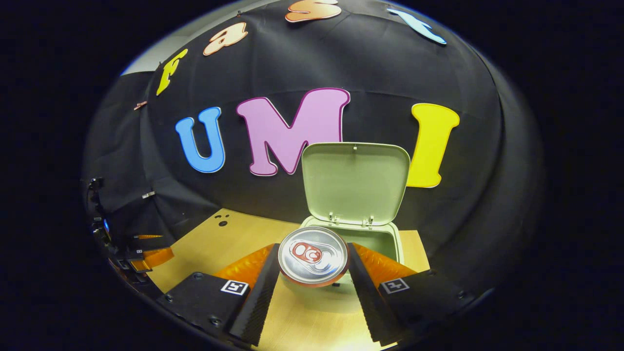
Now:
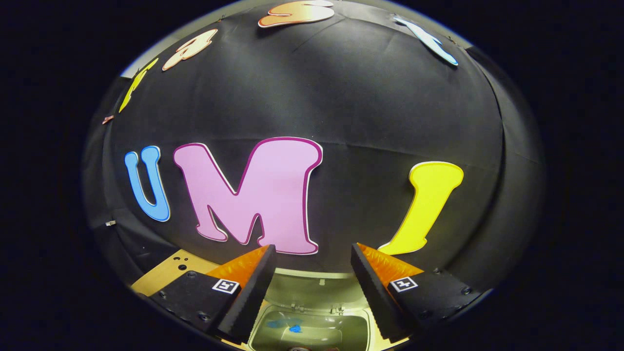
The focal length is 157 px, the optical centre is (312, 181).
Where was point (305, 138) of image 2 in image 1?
[338, 88]
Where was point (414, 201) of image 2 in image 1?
[420, 131]
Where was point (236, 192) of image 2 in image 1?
[290, 126]
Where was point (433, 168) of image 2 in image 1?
[430, 108]
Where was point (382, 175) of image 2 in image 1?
[391, 110]
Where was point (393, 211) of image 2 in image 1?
[404, 139]
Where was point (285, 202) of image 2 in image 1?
[326, 130]
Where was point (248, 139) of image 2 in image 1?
[298, 90]
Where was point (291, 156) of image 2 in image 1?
[329, 99]
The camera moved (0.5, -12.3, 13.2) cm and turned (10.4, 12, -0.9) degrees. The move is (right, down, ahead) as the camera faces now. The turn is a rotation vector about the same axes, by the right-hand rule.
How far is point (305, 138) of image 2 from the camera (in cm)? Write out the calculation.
Same point in image 1: (338, 88)
Lens distortion: too large to triangulate
Estimated depth ≈ 24.6 cm
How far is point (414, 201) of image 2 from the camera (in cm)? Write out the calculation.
Same point in image 1: (420, 131)
Lens distortion: too large to triangulate
Estimated depth ≈ 26.9 cm
